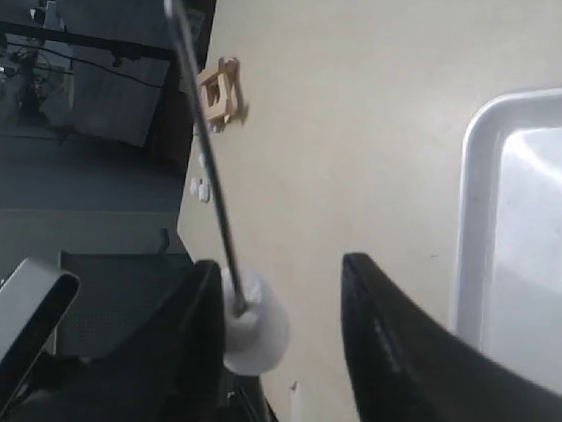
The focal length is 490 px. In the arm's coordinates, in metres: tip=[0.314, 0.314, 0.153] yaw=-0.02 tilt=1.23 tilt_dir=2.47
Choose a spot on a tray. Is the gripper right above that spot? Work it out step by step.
Tray: at (526, 297)
Spot straight below the gripper: right of the picture
Error right in the picture ≈ -0.066 m
Error up in the picture ≈ 0.001 m
Picture right, in the arm's axes = (cos(yaw), sin(yaw)) = (cos(-0.02), sin(-0.02)) = (1.000, -0.020)
Picture up, in the arm's axes = (-sin(yaw), cos(yaw)) = (0.020, 1.000)
Move = error right * picture right + error up * picture up = -0.066 * (1.000, -0.020) + 0.001 * (0.020, 1.000) = (-0.066, 0.002) m
New position = tip + move = (0.314, 0.314) + (-0.066, 0.002) = (0.248, 0.316) m
Length of the move = sqrt((-0.066)^2 + 0.002^2) = 0.066 m
Lined up (within 0.02 m)? 0.066 >= 0.02, so no
